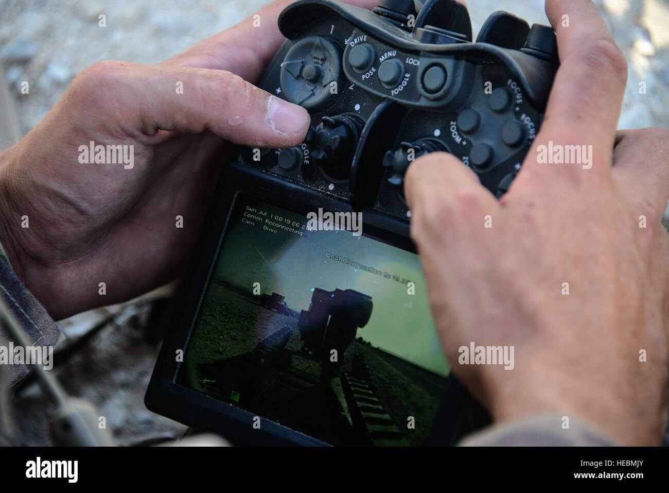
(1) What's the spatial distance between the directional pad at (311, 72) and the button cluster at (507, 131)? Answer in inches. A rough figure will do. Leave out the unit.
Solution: 4
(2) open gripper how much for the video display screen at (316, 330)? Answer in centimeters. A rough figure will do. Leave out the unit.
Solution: 12
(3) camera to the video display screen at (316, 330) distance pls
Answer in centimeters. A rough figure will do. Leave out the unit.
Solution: 42
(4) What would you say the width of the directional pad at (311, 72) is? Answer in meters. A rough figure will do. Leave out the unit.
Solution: 0.03
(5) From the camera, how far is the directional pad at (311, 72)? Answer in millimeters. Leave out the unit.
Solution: 421
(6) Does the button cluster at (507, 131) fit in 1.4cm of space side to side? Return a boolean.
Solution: False
